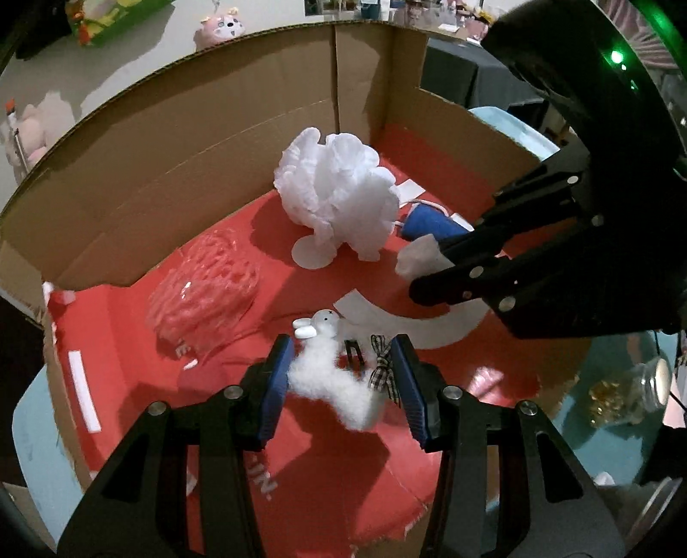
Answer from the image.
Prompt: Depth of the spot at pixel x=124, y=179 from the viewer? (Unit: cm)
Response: Close to 12.1 cm.

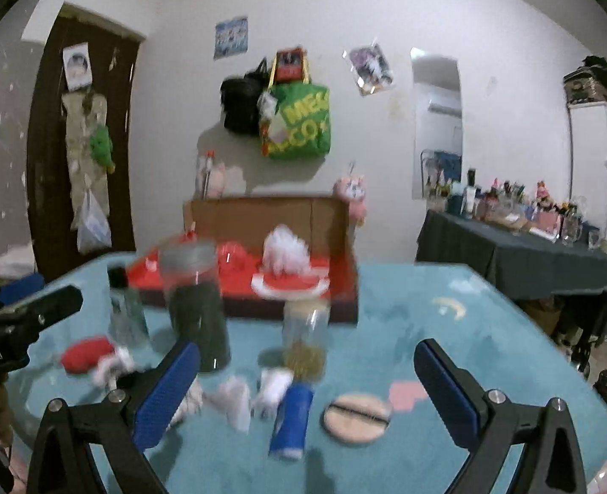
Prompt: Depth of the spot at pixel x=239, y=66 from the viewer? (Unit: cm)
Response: Close to 117.4 cm.

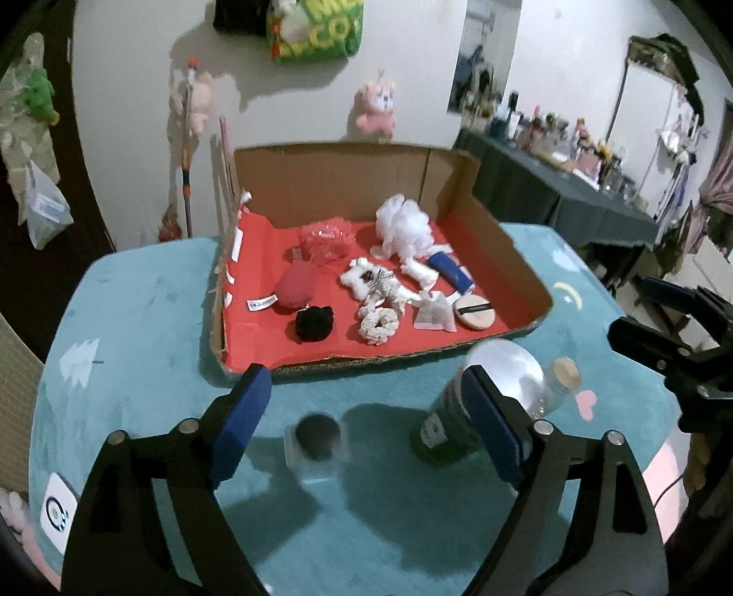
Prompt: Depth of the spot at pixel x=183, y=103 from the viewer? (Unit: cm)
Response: Close to 70.9 cm.

